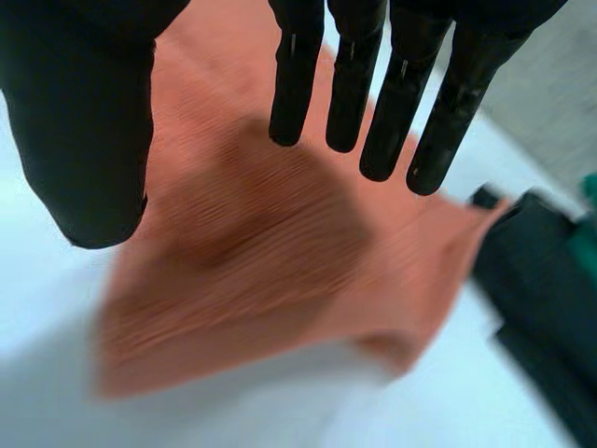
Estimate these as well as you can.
At what distance from the camera does the surface at column 395, row 362 appear (cm)? Answer: roughly 20.9 cm
At what distance from the camera does the surface at column 73, row 311 appear (cm)? Answer: roughly 14.7 cm
At what distance from the camera does the surface at column 490, row 137 appear (cm)? Answer: roughly 55.6 cm
At what distance from the camera does the surface at column 483, row 209 appear (cm)? Answer: roughly 33.7 cm
At what distance from the camera does the surface at column 162, row 383 appear (cm)? Answer: roughly 14.8 cm
